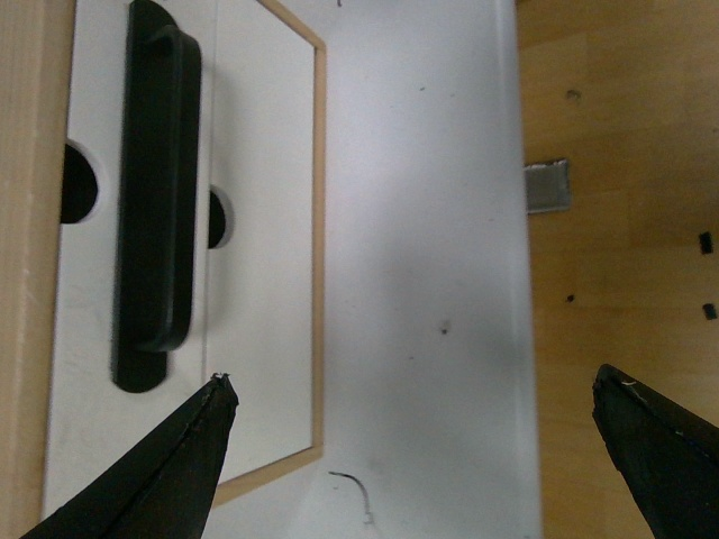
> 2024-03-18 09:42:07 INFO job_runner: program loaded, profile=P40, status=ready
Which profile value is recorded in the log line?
The profile recorded in the log line is P40.
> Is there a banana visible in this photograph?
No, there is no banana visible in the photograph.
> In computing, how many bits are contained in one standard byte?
Eight bits.
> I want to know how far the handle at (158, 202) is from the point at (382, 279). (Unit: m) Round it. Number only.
0.18
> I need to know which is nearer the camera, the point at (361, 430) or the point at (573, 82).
point at (361, 430)
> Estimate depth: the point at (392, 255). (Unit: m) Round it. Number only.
0.34
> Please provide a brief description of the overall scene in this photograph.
The photograph shows a white panel with a black fixture and dark round holes, edged by light wooden strips, beside a plain pale surface. A wood-patterned surface with a few small dark pieces and a small grey rectangular item lies on the right. Two dark gripper fingers extend into view from the lower part of the image.
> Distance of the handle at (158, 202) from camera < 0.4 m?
yep
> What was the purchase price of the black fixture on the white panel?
The photograph does not show what the black fixture cost, so I cannot tell.
